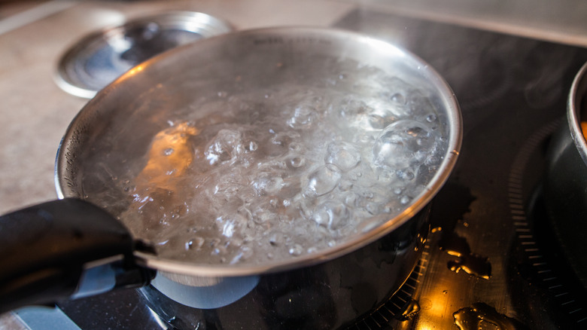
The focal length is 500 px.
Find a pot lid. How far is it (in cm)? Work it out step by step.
Location: (129, 47)
Edges: (55, 77), (222, 20)
Size in the image = √((222 − 55)² + (77 − 20)²) = 176 px
Physical size ≈ 17.1 cm
Distance = focal length × physical size ÷ size in the image = 500 × 17.1 ÷ 176 = 48.6 cm
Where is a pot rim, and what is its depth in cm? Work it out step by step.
Location: (326, 252)
Edges: (58, 195), (461, 132)
Size in the image = √((461 − 58)² + (195 − 132)²) = 408 px
Physical size ≈ 16.3 cm
Distance = focal length × physical size ÷ size in the image = 500 × 16.3 ÷ 408 = 20.0 cm
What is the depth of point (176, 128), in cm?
30.2
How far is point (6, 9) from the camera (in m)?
0.586
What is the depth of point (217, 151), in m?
0.277
